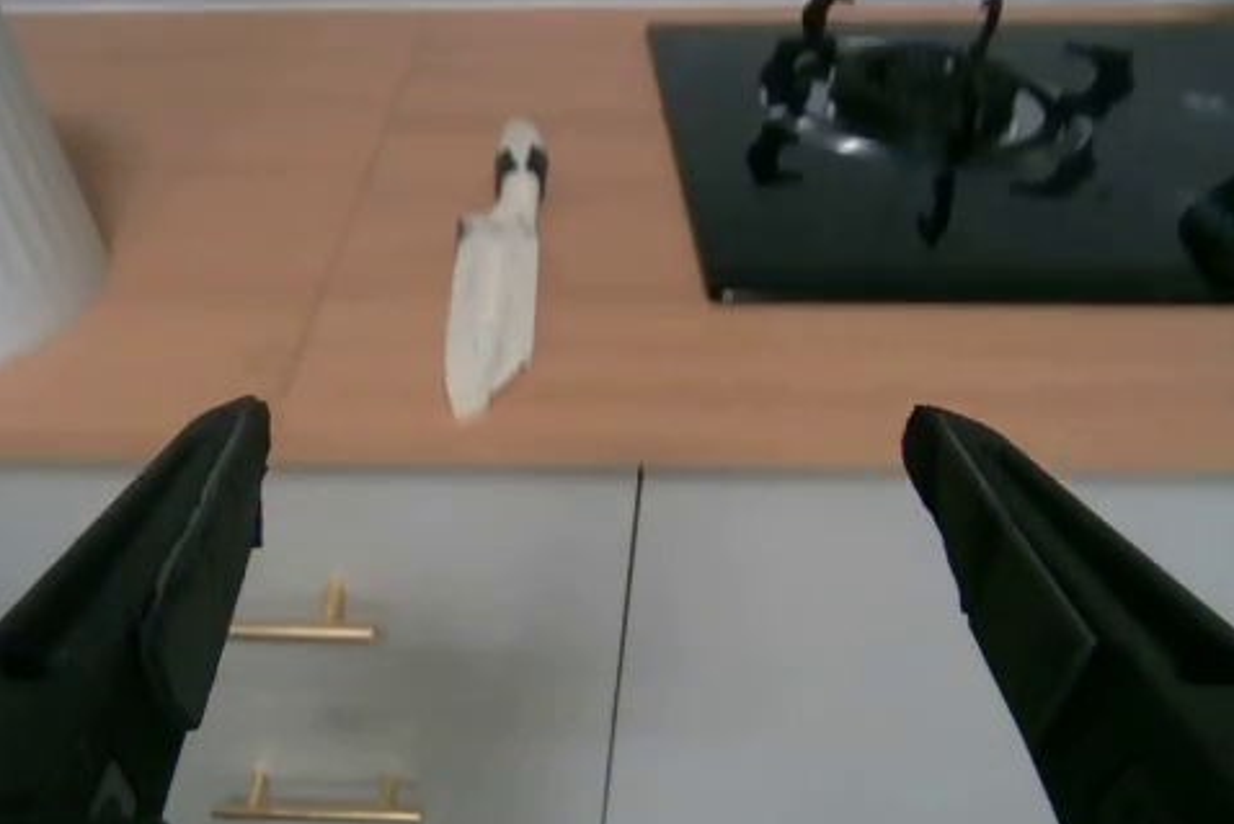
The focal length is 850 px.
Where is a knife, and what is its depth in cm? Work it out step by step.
Location: (494, 300)
Endpoints: (452, 267), (537, 274)
Span in pixels = √((537 - 452)² + (274 - 267)²) = 85 px
Actual span ≈ 4.5 cm
Depth = focal length × actual span / span in pixels = 850 × 4.5 / 85 = 45.0 cm
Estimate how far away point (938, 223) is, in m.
0.48
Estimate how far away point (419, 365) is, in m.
0.39
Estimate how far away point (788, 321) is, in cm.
42.1
